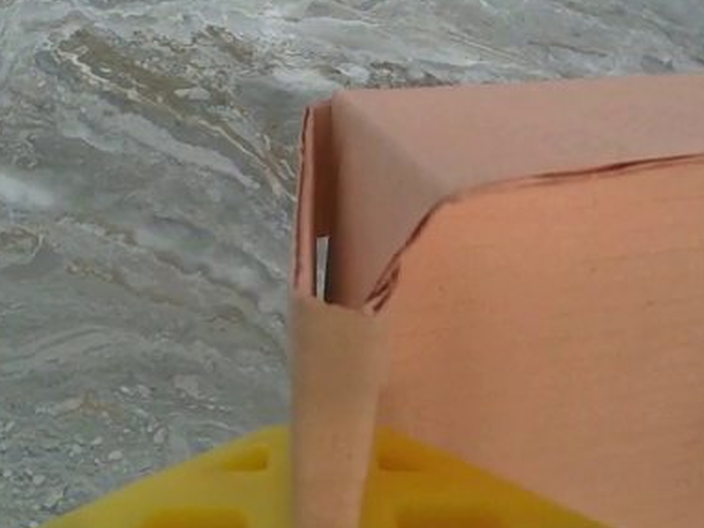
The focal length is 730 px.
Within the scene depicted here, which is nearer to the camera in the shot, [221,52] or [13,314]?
[13,314]

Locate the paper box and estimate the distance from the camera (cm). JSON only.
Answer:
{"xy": [636, 343], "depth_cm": 10.5}

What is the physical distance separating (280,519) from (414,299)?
0.034 m

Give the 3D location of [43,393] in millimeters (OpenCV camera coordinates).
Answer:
(-104, 44, 245)

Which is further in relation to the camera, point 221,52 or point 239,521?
point 221,52

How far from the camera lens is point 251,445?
3.34 inches

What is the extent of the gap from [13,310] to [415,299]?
0.679ft

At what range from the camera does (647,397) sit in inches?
4.36

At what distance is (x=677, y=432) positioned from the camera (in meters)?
0.116

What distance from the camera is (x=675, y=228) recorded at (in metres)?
0.096

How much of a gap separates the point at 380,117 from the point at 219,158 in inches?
10.08

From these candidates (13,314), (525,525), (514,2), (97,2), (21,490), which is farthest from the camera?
(514,2)

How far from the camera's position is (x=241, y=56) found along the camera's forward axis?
0.360 m

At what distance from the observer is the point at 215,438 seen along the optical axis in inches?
10.24

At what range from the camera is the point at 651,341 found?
10.5 centimetres

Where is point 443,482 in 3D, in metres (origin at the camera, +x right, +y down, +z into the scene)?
(0.009, 0.022, 0.077)

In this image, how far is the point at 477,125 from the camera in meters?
0.074

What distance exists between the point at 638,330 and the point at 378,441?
4.1 cm
